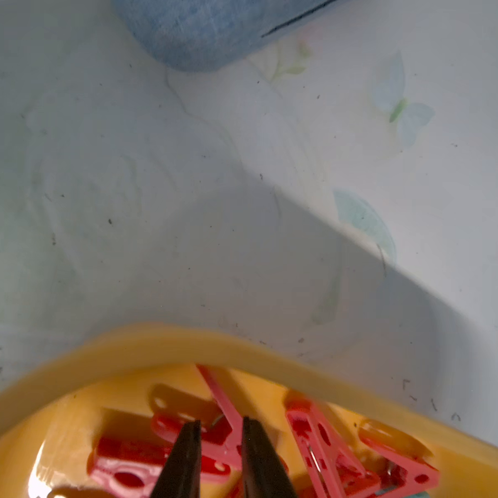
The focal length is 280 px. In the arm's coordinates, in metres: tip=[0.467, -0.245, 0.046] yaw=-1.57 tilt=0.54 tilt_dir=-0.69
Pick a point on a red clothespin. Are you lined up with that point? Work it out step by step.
Red clothespin: pixel (220, 436)
Where the gripper would land: (201, 389)
Offset right in the image ≈ 0.007 m
Offset up in the image ≈ -0.020 m
Image right, in the arm's axes = (cos(yaw), sin(yaw)) = (cos(-1.57), sin(-1.57)) = (0.001, -1.000)
Image up, in the arm's axes = (-sin(yaw), cos(yaw)) = (1.000, 0.001)
Move = offset right * image right + offset up * image up = 0.007 * (0.001, -1.000) + (-0.020) * (1.000, 0.001) = (-0.020, -0.007) m
Goal = tip + move = (0.467, -0.245) + (-0.020, -0.007) = (0.447, -0.252) m
Length of the move = sqrt((-0.020)^2 + (-0.007)^2) = 0.021 m
Lined up (within 0.02 m)? 0.021 >= 0.02, so no
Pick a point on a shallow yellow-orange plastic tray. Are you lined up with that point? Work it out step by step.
Shallow yellow-orange plastic tray: pixel (18, 450)
Where the gripper would land: (201, 389)
Offset right in the image ≈ -0.066 m
Offset up in the image ≈ -0.010 m
Image right, in the arm's axes = (cos(yaw), sin(yaw)) = (cos(-1.57), sin(-1.57)) = (0.001, -1.000)
Image up, in the arm's axes = (-sin(yaw), cos(yaw)) = (1.000, 0.001)
Move = offset right * image right + offset up * image up = -0.066 * (0.001, -1.000) + (-0.010) * (1.000, 0.001) = (-0.010, 0.066) m
Goal = tip + move = (0.467, -0.245) + (-0.010, 0.066) = (0.457, -0.179) m
Length of the move = sqrt((-0.010)^2 + 0.066^2) = 0.067 m
Lined up (within 0.02 m)? 0.067 >= 0.02, so no
